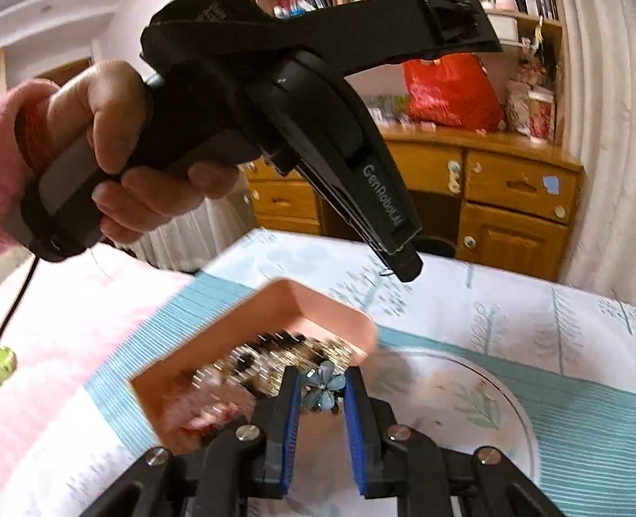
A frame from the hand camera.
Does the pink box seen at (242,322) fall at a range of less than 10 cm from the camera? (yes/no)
no

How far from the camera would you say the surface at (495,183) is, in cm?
71.4

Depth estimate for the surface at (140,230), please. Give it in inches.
4.2

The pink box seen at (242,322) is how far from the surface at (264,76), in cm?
22.9

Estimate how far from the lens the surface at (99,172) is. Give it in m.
0.089

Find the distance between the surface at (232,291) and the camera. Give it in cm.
36.0

